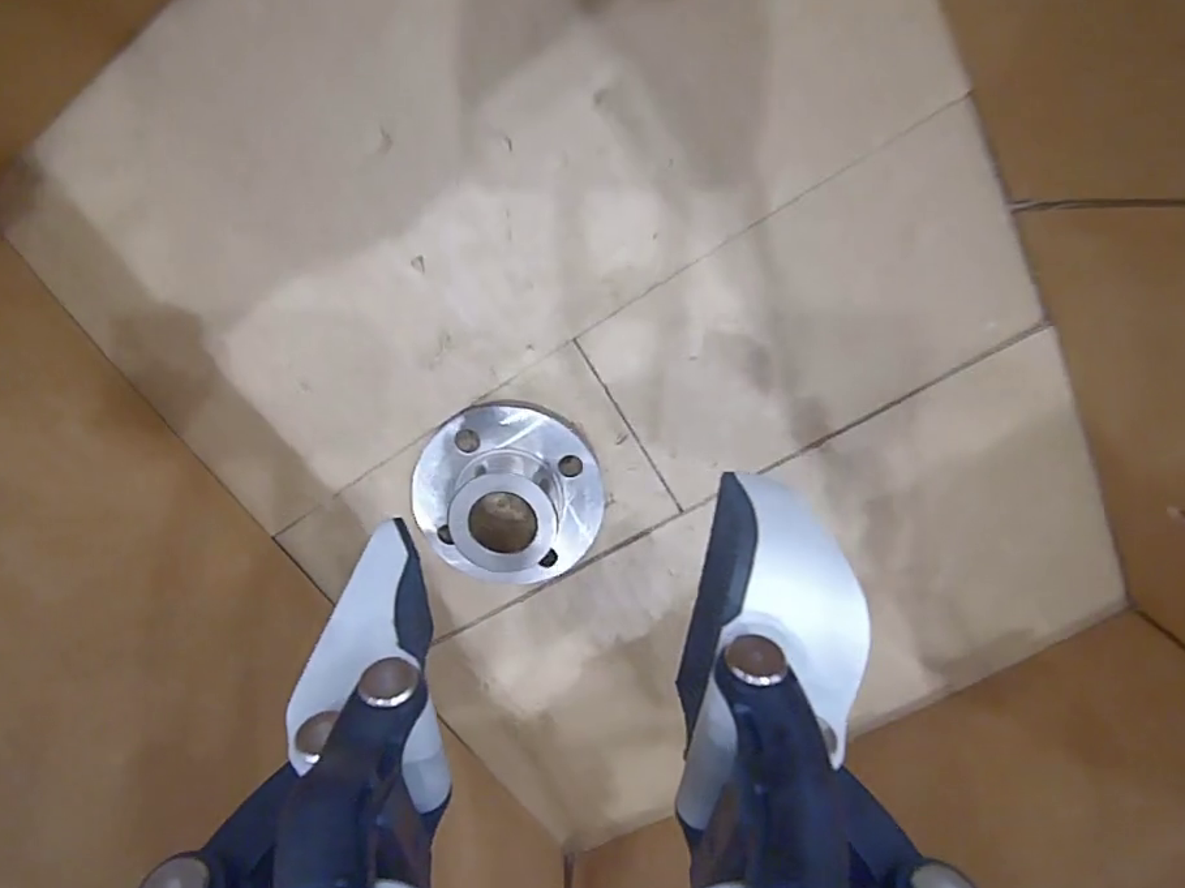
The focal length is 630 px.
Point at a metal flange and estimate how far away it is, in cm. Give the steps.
Pixel: (507, 485)
Endpoints: (412, 493), (604, 493)
Size in pixels = 604 - 412 = 192 px
Physical size ~ 5.9 cm
Depth = focal length * physical size / size in pixels = 630 * 5.9 / 192 = 19.4 cm
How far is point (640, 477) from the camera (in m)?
0.199
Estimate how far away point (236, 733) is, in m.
0.163
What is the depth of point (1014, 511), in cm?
20.5
